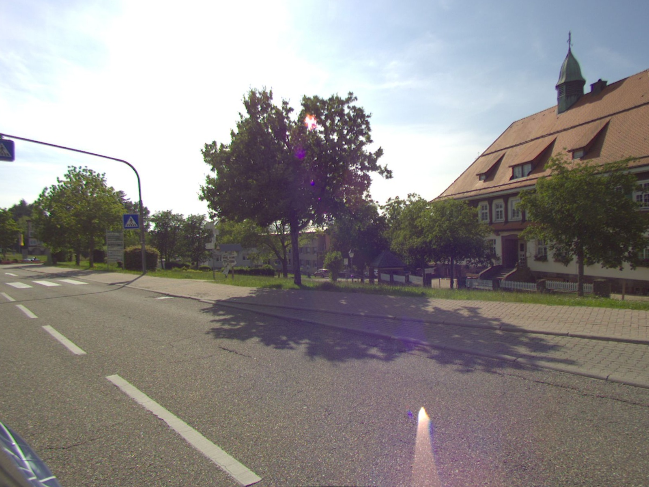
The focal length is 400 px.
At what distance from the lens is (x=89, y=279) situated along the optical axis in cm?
2172

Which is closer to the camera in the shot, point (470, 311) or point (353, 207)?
point (470, 311)

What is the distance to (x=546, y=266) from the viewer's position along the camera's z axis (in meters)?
33.4

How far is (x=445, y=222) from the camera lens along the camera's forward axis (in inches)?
1230

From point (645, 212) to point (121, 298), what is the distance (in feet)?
98.4

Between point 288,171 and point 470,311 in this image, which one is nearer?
point 470,311

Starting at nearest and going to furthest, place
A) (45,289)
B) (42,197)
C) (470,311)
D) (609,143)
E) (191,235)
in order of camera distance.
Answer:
(470,311) < (45,289) < (609,143) < (42,197) < (191,235)

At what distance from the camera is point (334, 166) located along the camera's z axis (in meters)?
12.3

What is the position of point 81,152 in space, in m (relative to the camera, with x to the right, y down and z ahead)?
(-11.53, -4.19, 19.51)

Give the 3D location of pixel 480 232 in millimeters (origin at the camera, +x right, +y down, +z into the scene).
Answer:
(12830, -888, 33021)

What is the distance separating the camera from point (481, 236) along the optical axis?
3177cm

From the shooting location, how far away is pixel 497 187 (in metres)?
38.8

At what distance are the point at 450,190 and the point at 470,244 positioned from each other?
18.3 metres

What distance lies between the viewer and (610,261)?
23.0 m

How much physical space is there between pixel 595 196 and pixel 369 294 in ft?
56.3

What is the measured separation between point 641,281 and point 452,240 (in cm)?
1217

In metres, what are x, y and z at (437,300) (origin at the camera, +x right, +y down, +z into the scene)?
(2.69, 1.30, 9.51)

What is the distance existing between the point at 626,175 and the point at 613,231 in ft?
9.94

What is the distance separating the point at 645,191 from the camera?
2558 centimetres

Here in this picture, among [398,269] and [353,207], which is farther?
[398,269]

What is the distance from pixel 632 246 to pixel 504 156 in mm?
22178

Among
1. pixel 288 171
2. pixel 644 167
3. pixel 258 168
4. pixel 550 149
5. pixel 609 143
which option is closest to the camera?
pixel 288 171

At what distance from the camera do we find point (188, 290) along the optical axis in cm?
1419
